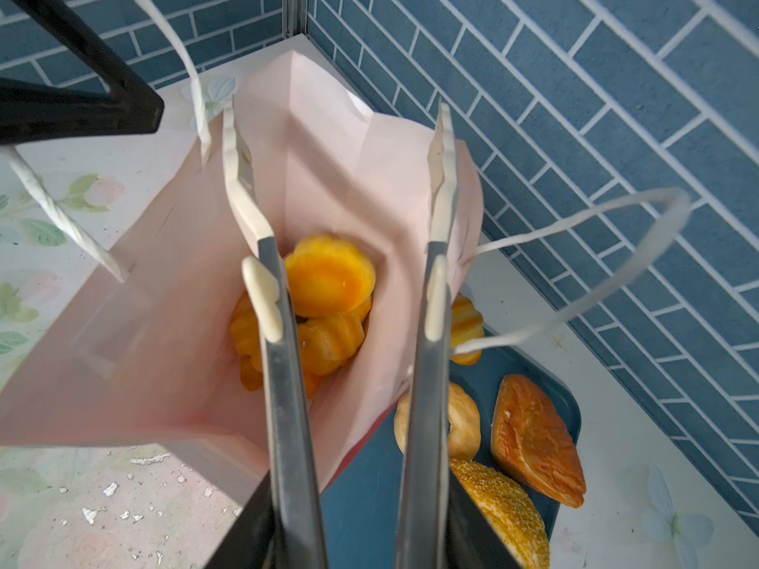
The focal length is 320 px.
Pointing the fingers straight at the seeded oval loaf at x=501, y=503 calls for a shift of 14.5cm right and 21.7cm down.
In the photo, the flat reddish-brown pastry at x=531, y=439 is found to the right of the gripper.
The approach depth from the fingertips to the flat reddish-brown pastry at x=531, y=439 is about 20.1cm.
Depth-wise, along the approach, the small ridged bun at x=465, y=320 lies in front of the fingers by 28.0cm.
The along-axis distance from the fingertips to the seeded oval loaf at x=501, y=503 works out to 13.1cm.
